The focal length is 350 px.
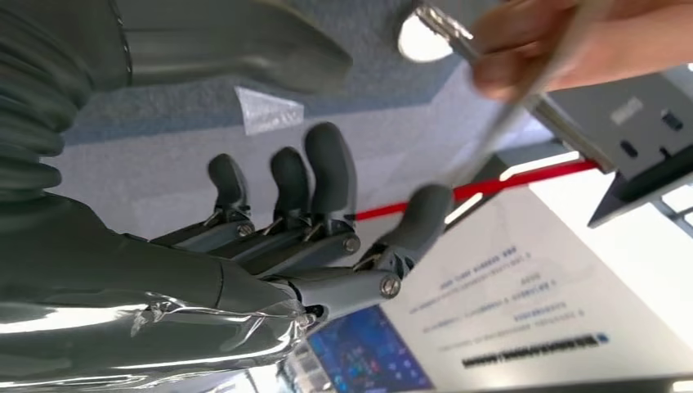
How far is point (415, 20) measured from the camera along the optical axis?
1.068 m

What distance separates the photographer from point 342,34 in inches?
40.81

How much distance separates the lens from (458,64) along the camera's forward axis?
135.0 cm
